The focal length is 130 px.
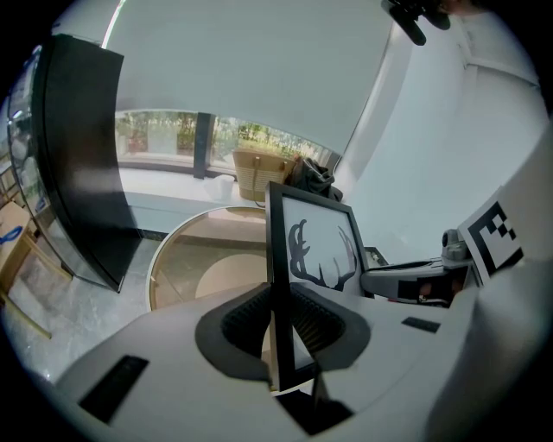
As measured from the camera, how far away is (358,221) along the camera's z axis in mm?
926

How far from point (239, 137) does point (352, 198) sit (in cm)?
87.4

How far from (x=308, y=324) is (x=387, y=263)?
1.71m

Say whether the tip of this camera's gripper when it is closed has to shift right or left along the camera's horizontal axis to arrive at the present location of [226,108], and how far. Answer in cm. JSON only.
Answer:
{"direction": "left", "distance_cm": 25.6}

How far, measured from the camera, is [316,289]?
0.298 feet

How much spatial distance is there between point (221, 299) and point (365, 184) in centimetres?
91.1

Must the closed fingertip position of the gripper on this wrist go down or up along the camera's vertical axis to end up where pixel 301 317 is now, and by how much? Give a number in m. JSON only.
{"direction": "down", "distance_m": 0.019}

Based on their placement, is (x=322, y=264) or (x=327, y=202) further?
(x=327, y=202)

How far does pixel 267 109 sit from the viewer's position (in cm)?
53.4

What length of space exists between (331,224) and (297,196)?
0.06 meters

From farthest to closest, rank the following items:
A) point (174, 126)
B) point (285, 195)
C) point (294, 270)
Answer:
point (174, 126)
point (285, 195)
point (294, 270)

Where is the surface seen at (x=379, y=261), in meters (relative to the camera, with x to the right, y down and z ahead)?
(1.196, 0.492, 1.268)

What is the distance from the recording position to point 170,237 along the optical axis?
313 mm

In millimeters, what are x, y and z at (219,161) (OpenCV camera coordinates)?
(-412, -409, 817)

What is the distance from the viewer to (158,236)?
0.65 metres

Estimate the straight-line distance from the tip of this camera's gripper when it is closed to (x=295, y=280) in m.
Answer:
0.01

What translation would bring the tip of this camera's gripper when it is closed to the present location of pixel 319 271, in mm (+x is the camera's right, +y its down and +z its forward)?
(35, 2, 19)

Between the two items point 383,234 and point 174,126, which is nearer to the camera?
point 174,126

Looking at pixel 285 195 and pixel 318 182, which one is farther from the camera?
pixel 318 182

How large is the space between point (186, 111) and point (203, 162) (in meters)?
0.30

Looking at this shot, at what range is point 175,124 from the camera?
0.62 metres

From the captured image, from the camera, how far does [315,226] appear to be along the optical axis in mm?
144

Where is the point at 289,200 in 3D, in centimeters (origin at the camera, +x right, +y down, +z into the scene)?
(1.3, -2.1, 14.2)

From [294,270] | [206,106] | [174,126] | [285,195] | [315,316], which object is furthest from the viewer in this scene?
[174,126]

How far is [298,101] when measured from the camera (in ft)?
1.74

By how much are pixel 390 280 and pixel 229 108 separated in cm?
80.0

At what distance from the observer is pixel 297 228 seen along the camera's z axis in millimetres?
135
